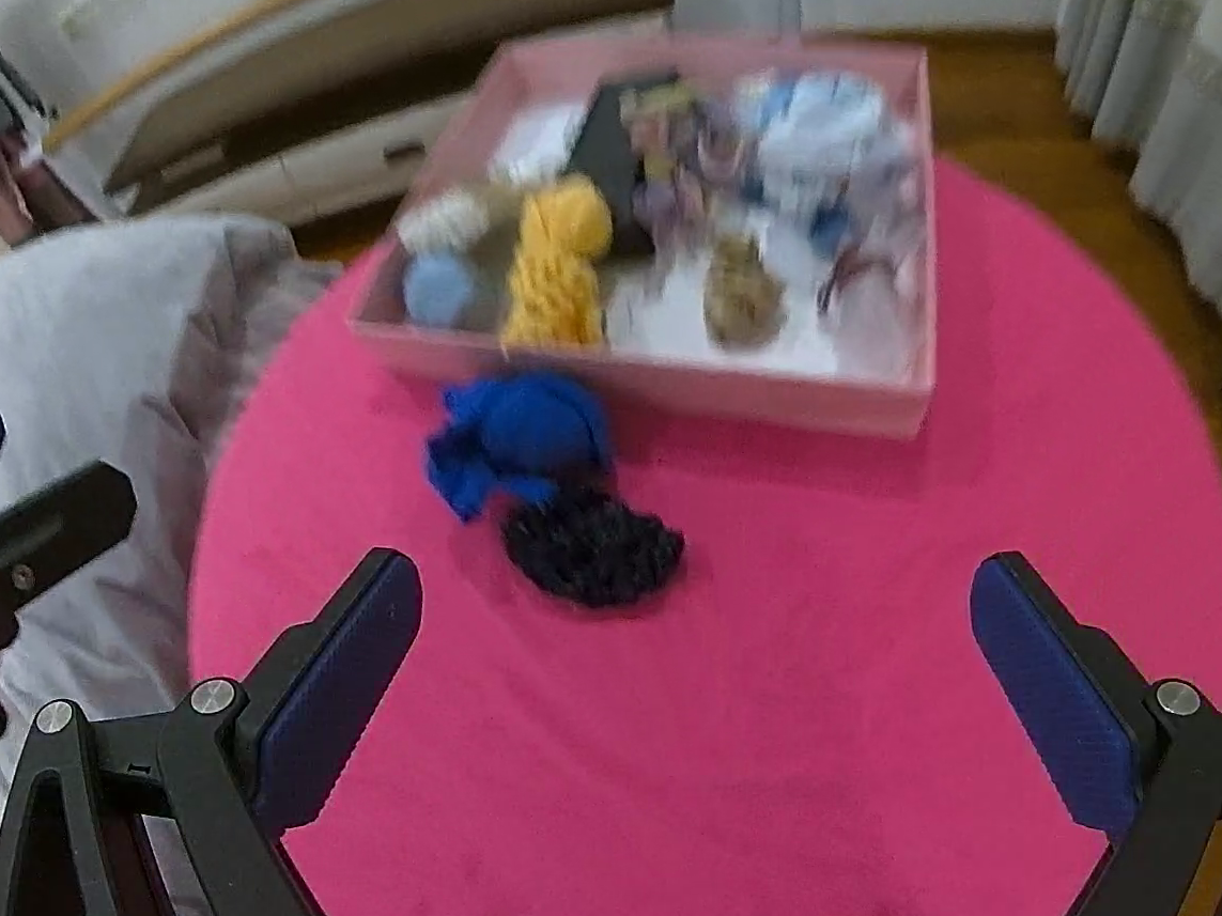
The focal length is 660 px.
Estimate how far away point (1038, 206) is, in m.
1.21
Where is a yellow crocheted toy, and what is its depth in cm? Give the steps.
Pixel: (557, 266)
Opposite edges: (512, 259), (597, 267)
Size in the image = sqrt((597 - 512)^2 + (267 - 259)^2) = 85 px
Real size ≈ 4.1 cm
Depth = focal length * real size / size in the image = 660 * 4.1 / 85 = 31.8 cm
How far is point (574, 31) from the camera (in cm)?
106.0
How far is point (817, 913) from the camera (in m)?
0.19
